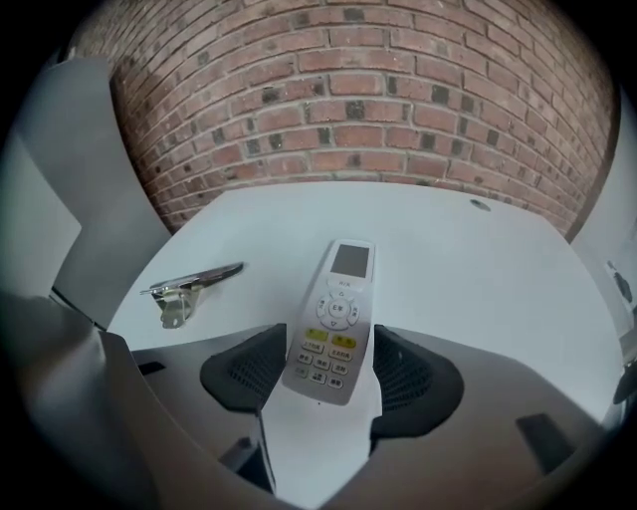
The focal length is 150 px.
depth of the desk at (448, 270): 153 millimetres
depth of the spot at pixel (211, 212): 315 millimetres
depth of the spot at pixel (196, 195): 431 millimetres
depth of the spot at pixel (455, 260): 162 millimetres
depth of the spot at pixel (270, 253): 196 millimetres
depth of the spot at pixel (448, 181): 313 millimetres
